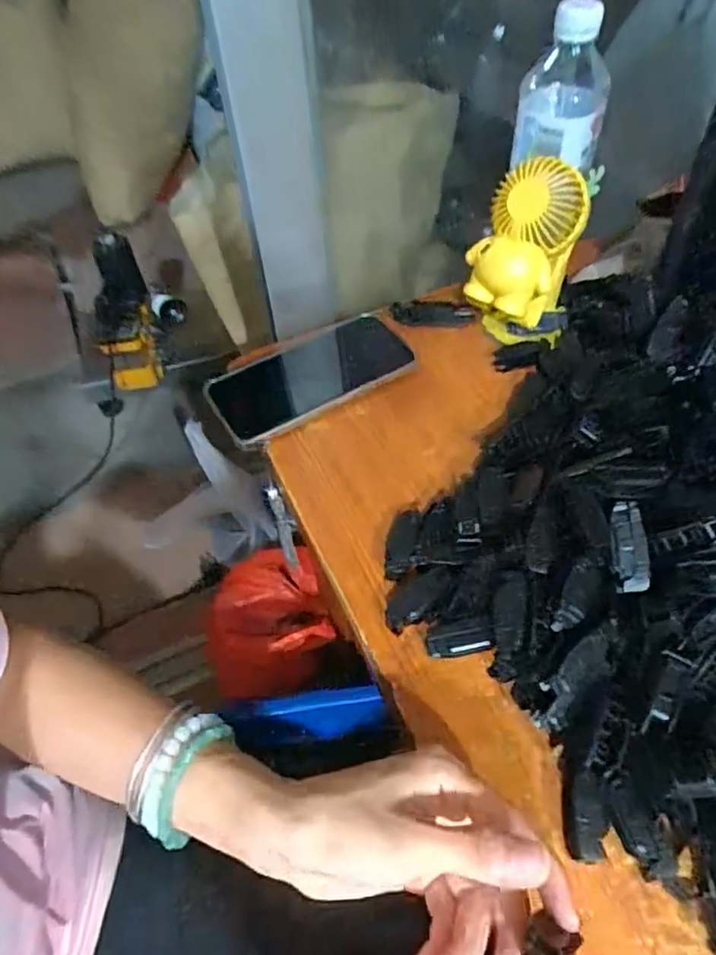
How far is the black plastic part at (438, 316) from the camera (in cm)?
54.5
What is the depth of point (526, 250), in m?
0.436
